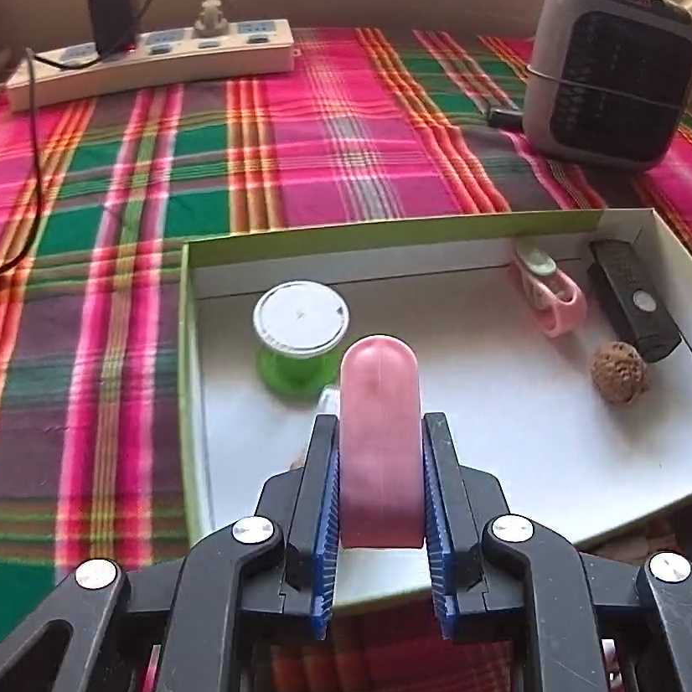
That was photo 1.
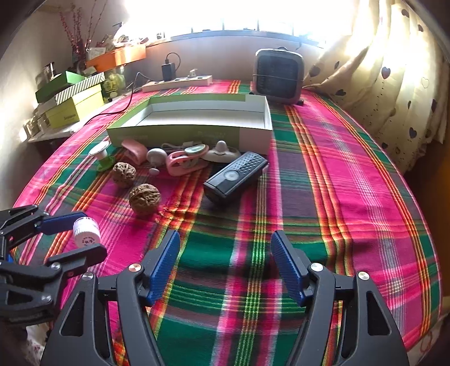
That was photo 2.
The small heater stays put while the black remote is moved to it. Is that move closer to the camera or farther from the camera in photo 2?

Farther

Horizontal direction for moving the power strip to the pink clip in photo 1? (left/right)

Right

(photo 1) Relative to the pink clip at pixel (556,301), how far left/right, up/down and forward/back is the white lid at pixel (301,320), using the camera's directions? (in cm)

Left by 10.5 cm, down by 0.7 cm, back by 3.5 cm

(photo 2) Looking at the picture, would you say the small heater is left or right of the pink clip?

Right

